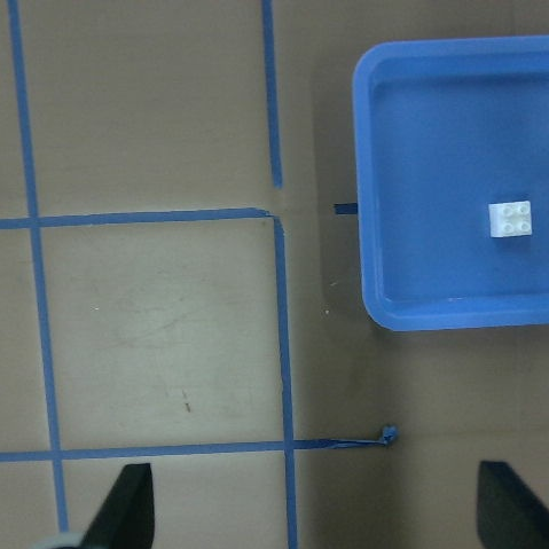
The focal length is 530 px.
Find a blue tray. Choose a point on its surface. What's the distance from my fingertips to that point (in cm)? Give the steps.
Where the fingertips would meet: pixel (318, 467), depth: about 16.0 cm
Blue tray: pixel (469, 125), depth: about 50.0 cm
Forward = object depth - fingertip depth = 50.0 - 16.0 = 34.0 cm
Right of the fingertips: about 16.9 cm
Down from the fingertips: about -20.0 cm
Total distance = sqrt(forward^2 + right^2 + down^2) = sqrt(34.0^2 + 16.9^2 + (-20.0)^2) = 42.9 cm
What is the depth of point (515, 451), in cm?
52.6
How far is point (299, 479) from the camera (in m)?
0.542
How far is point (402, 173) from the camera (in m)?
0.507
